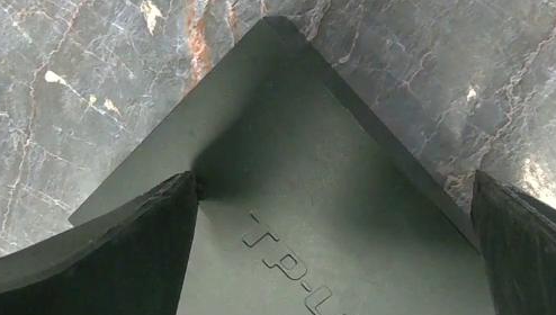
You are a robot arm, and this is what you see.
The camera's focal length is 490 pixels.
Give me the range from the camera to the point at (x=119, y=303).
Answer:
The point at (x=119, y=303) sits about 4.0 inches away.
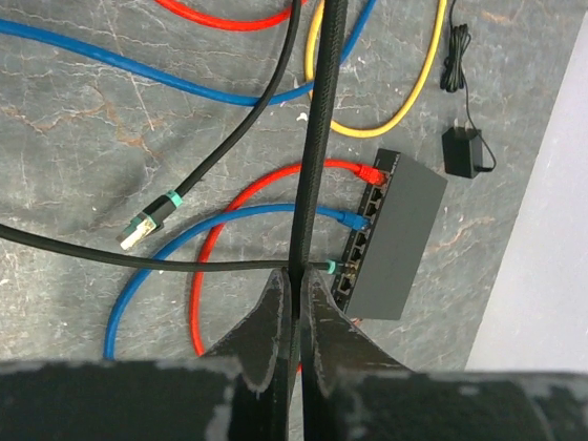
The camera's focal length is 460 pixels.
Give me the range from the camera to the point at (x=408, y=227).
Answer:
The point at (x=408, y=227) sits about 17.6 inches away.
